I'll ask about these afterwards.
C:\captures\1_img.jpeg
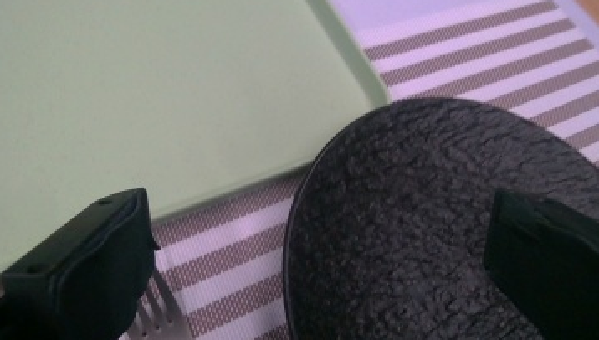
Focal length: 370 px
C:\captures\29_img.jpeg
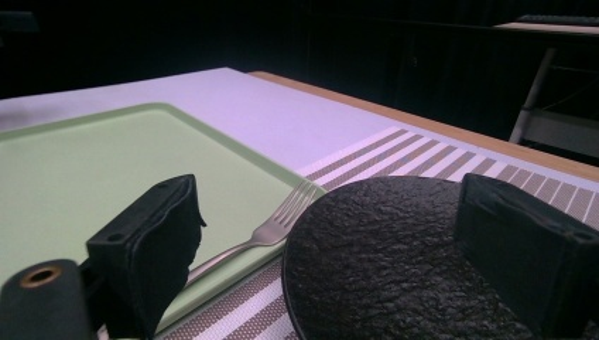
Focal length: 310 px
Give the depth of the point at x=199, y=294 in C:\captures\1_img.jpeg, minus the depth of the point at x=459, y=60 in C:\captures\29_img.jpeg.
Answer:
-1.663 m.
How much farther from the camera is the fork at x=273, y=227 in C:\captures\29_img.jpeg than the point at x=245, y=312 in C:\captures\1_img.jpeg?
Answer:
0.072 m.
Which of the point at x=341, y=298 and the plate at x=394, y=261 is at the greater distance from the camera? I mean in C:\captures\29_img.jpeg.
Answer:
The plate at x=394, y=261.
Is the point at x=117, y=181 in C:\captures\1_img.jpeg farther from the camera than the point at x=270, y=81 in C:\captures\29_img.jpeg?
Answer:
Nope.
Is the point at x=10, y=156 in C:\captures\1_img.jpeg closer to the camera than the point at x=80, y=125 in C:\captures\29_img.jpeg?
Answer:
Yep.
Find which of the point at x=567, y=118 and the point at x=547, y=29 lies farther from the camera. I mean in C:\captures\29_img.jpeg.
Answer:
The point at x=567, y=118.
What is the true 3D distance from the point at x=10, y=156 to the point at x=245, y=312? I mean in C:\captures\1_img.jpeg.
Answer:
0.141 m.
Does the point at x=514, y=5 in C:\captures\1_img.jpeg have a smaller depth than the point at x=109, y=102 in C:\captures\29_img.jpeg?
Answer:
Yep.
